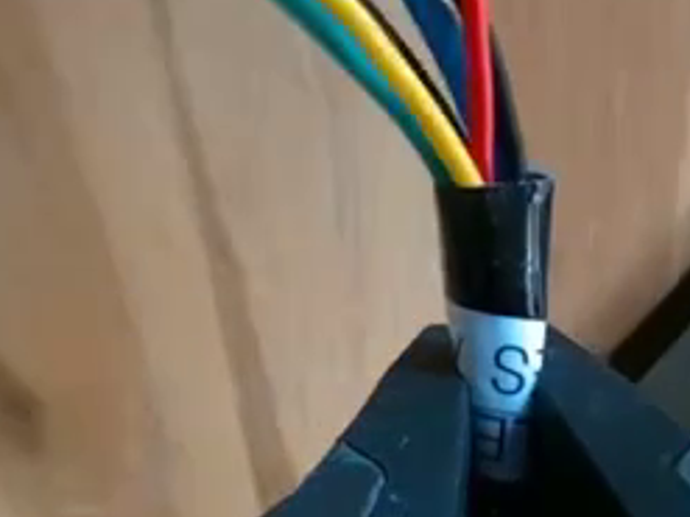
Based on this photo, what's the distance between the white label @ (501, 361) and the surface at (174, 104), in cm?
7.1 cm
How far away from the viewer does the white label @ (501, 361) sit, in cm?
8.5 cm
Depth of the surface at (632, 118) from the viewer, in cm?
15.6 cm
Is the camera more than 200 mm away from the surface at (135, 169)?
no
